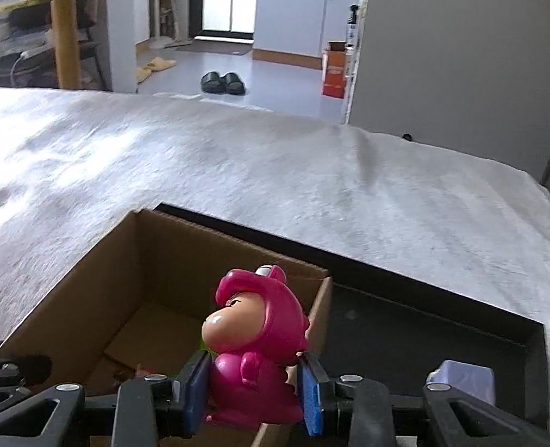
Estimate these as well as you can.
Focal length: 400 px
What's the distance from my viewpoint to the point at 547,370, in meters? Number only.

0.259

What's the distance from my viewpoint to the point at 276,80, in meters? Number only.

2.235

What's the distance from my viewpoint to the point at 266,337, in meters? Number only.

0.121

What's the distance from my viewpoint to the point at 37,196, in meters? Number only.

0.439

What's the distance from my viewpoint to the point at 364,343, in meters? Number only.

0.309

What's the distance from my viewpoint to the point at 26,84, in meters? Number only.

1.213

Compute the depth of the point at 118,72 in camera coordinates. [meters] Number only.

1.663

